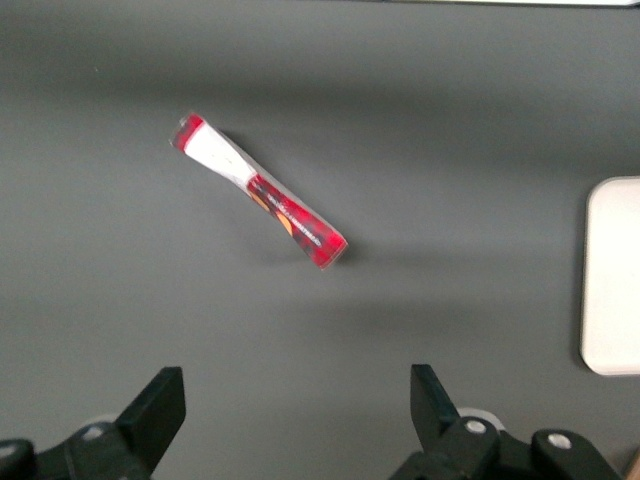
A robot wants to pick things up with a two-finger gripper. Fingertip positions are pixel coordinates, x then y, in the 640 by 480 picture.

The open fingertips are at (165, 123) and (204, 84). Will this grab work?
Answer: No

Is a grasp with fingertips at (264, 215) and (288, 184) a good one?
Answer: Yes

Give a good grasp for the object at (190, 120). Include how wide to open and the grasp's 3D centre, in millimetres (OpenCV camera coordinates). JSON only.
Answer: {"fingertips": [[249, 206], [278, 172]], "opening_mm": 50, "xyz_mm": [-65, -62, 430]}

